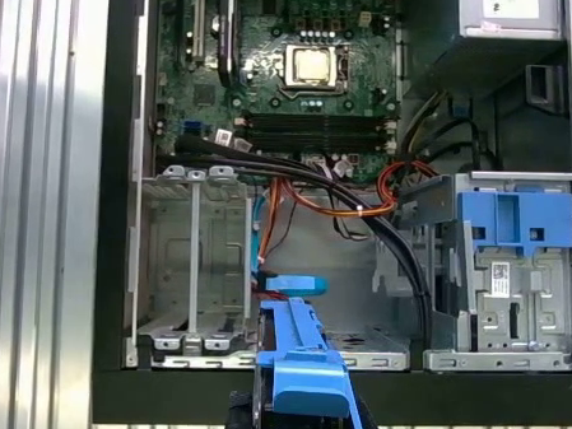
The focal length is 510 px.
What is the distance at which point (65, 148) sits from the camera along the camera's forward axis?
513mm

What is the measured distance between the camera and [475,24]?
0.384 m

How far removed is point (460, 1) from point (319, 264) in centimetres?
27.0

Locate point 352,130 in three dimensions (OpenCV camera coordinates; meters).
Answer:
(0.067, -0.085, 0.511)

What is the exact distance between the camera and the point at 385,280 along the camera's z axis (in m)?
0.463

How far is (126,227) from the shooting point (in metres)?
0.340

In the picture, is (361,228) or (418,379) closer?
(418,379)

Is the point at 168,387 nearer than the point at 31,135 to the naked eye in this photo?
Yes

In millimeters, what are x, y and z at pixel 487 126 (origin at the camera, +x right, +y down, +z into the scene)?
(210, -92, 532)

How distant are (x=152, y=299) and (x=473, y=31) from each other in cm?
37.4

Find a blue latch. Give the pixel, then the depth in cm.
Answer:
[511, 236], 36.2 cm

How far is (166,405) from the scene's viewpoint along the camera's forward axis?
0.331 meters

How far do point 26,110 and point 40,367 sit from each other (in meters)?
0.264

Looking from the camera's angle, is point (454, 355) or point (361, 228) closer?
point (454, 355)

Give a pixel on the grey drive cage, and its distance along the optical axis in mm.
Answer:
[195, 265], 357 mm

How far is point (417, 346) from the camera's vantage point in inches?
13.79

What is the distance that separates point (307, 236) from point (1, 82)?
358 mm

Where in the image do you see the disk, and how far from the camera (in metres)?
[301, 379], 0.118 metres

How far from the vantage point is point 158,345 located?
0.347 m

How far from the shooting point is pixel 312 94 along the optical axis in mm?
516
